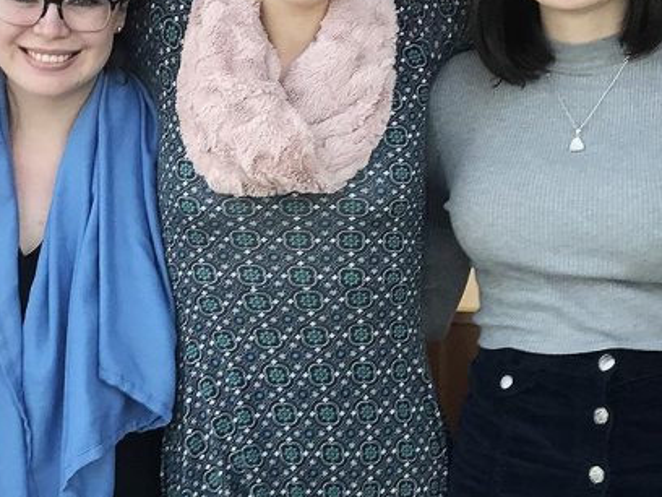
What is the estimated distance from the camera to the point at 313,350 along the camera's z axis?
1644mm

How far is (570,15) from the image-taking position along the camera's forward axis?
176 centimetres

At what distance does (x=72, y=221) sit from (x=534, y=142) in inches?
23.7

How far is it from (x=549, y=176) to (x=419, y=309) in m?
0.24

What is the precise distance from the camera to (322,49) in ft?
5.64

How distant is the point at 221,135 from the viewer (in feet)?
5.33

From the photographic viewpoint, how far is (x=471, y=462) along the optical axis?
1.74 m

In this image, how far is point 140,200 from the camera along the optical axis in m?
1.73

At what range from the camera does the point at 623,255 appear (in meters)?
1.66

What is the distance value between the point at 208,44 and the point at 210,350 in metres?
0.40

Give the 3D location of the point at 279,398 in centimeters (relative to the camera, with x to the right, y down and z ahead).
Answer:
(-6, 19, 164)

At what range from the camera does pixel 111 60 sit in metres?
1.83

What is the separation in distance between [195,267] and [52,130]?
0.30 m

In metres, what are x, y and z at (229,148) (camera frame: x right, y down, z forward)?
(-0.12, -0.12, 1.61)

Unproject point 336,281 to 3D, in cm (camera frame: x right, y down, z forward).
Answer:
(1, 4, 165)

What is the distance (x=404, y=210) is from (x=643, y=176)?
29cm

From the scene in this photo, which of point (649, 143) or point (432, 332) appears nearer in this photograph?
point (649, 143)

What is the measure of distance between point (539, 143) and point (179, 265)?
48 centimetres

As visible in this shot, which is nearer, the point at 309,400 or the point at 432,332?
the point at 309,400

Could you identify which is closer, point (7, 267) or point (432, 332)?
point (7, 267)

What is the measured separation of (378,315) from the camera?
167 centimetres
